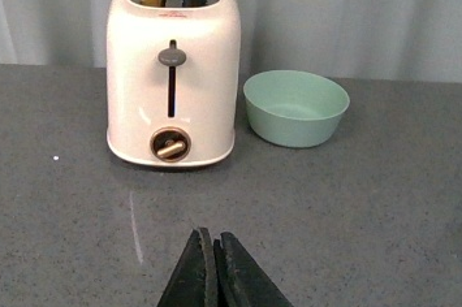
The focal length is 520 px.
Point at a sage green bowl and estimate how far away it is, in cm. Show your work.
Pixel: (297, 107)
Opposite edges: (247, 109), (345, 109)
Size in pixels = 345 - 247 = 98 px
True size: about 11.5 cm
Depth = focal length * true size / size in pixels = 520 * 11.5 / 98 = 61.0 cm
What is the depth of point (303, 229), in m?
0.470
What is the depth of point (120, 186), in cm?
52.1
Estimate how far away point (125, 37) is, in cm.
46.8
